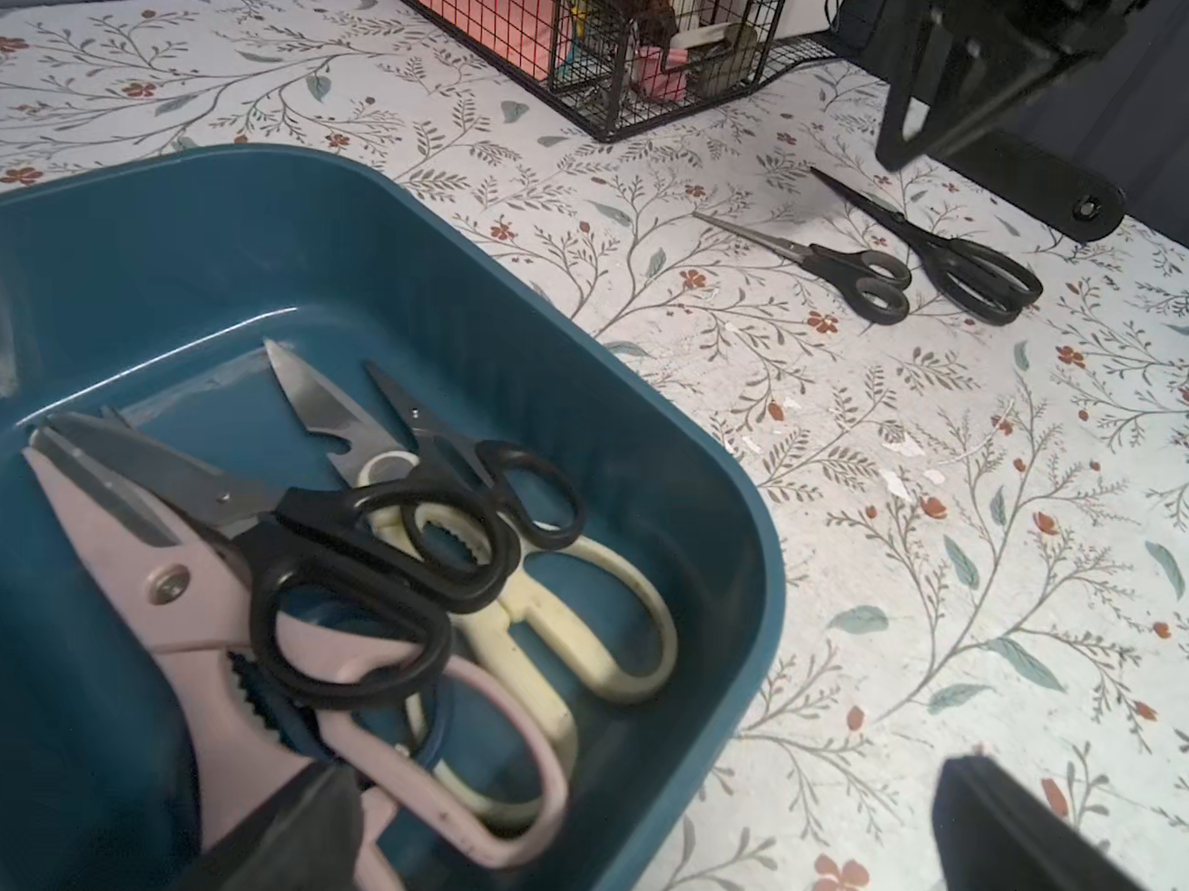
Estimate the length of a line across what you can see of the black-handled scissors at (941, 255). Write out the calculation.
True size ≈ 15.5 cm
Edges: (823, 183), (1025, 307)
Apparent size = √((1025 − 823)² + (307 − 183)²) = 237 px
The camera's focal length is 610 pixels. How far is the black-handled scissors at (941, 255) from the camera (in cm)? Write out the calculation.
Distance = focal length × true size ÷ apparent size = 610 × 15.5 ÷ 237 = 39.9 cm
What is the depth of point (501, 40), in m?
0.437
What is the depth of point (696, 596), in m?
0.204
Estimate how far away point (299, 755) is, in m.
0.149
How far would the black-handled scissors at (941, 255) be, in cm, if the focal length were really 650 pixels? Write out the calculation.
Distance = focal length × true size ÷ apparent size = 650 × 15.5 ÷ 237 = 42.5 cm
